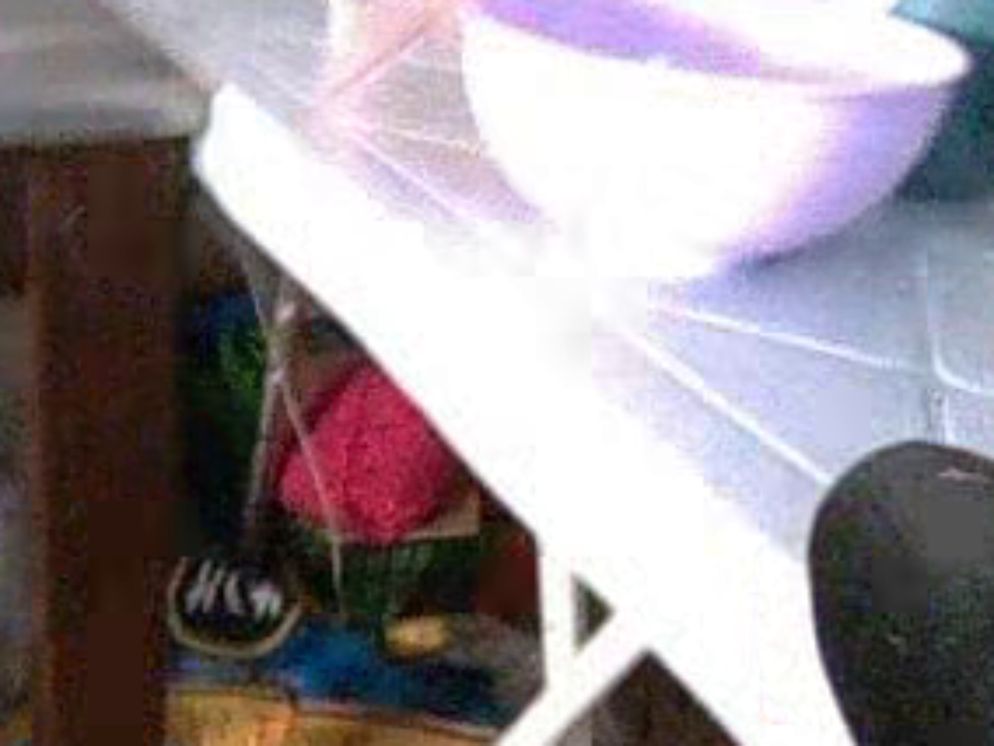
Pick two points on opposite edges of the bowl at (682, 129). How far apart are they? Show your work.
Real size ~ 11.9 cm
Edge pixels: (481, 129), (932, 129)
Size in the image = 932 - 481 = 451 px
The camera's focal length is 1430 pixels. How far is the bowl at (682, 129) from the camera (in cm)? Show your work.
Distance = focal length * real size / size in the image = 1430 * 11.9 / 451 = 37.7 cm
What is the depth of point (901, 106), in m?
0.355
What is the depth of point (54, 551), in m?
0.645
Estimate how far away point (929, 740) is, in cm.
8.5
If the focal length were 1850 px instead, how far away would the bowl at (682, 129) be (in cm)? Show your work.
Distance = focal length * real size / size in the image = 1850 * 11.9 / 451 = 48.8 cm
